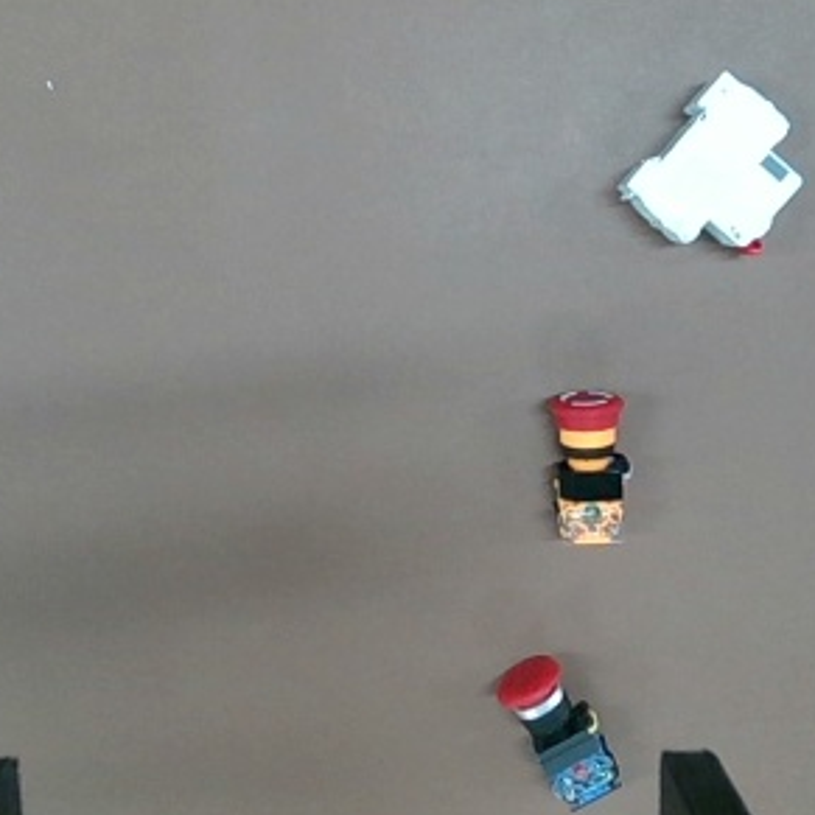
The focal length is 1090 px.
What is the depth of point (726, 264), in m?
0.573
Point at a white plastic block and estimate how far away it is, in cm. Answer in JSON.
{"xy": [721, 180], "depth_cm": 53.6}
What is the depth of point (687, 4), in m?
0.555
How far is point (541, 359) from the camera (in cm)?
58.3
